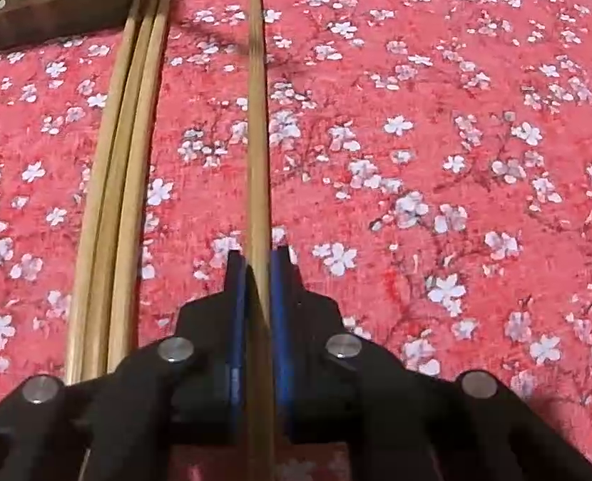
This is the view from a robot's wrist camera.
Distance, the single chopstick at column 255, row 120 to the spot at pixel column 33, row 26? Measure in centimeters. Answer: 15.0 cm
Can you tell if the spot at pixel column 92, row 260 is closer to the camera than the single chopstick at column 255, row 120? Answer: yes
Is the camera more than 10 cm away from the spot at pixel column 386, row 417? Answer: no
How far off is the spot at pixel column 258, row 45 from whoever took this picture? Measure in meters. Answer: 0.184 m
